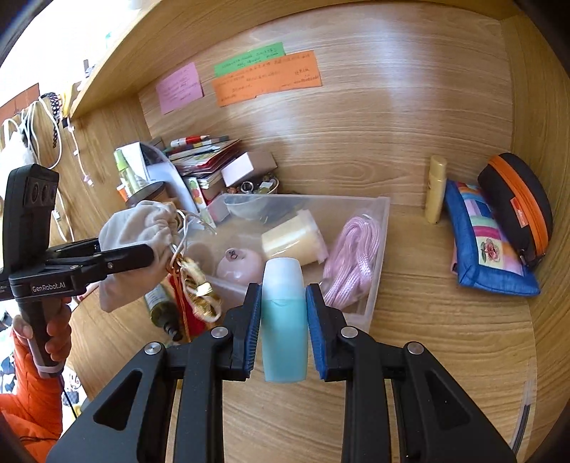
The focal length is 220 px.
Given that the yellow tube won't move, must the pale blue bottle seen at (284,317) go left or right to reach it?
right
Does the small dark bottle seen at (162,306) have to move farther from or closer to the camera to get to the pale blue bottle seen at (284,317)?
closer
To land on the yellow tube, should the pink round case seen at (238,263) move up or down on screen?
up
Seen from the wrist camera, is moving the pale blue bottle seen at (284,317) toward the small dark bottle seen at (162,306) a move to the right or to the left?
left
What depth direction, closer to the camera or farther from it, takes the pale blue bottle seen at (284,317) to the yellow tube?
farther
On the screen, to get to the small dark bottle seen at (162,306), which vertical direction does the yellow tube need to take?
down
Is the cream cylinder wider than 10 cm across? Answer yes or no.
no
